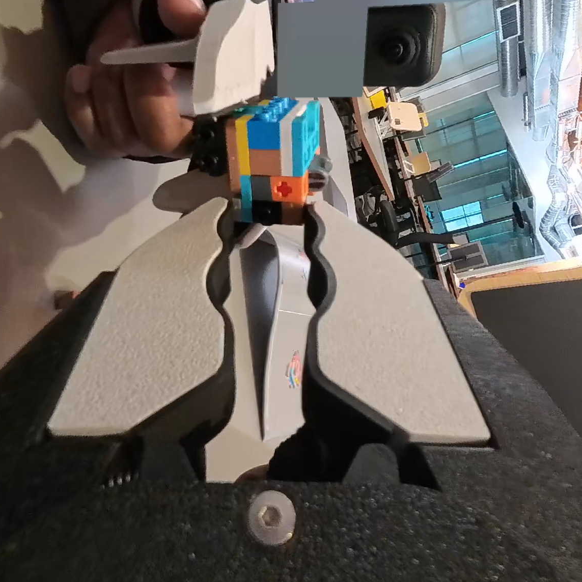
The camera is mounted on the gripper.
What depth does the camera see the spot at pixel <2, 218> at?
A: 0.043 m
B: 0.085 m
C: 0.166 m
D: 0.326 m
C: 0.166 m
Quick one: depth of the spot at pixel <135, 242>?
A: 0.358 m
B: 0.237 m
C: 0.541 m
B: 0.237 m
Camera distance of the spot at pixel <28, 123>?
A: 0.183 m
B: 0.060 m
C: 0.087 m
D: 0.126 m
A: 0.183 m
Say the depth of the spot at pixel <406, 437>.
A: 0.037 m
B: 0.069 m
C: 0.128 m
D: 0.238 m
B: 0.069 m
Find the depth of the spot at pixel <199, 295>.
A: 0.045 m
B: 0.173 m
C: 0.088 m
C: 0.088 m
Tell me the distance from the camera to the spot at pixel <457, 459>.
A: 0.067 m
B: 0.033 m
C: 0.016 m
A: 0.067 m
At what distance from the camera does the spot at pixel <146, 357> appear?
A: 0.046 m
B: 0.076 m
B: 0.076 m
